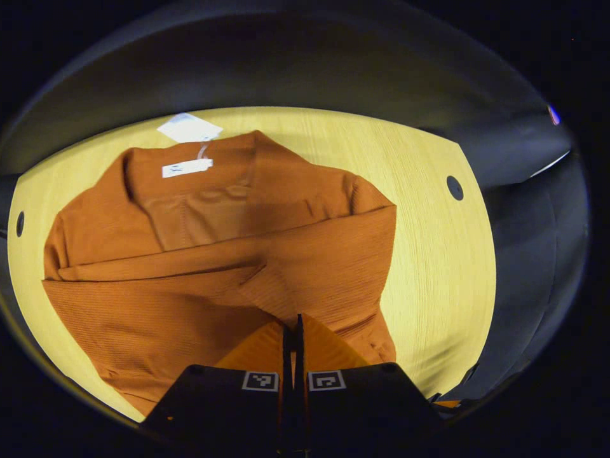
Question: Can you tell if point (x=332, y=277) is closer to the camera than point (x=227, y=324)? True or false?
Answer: false

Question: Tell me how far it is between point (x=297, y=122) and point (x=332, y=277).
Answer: Around 22.6 centimetres, point to point.

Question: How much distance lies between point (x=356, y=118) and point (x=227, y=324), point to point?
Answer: The distance is about 34.9 centimetres.

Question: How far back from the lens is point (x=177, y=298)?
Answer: I'd estimate 14.5 centimetres.

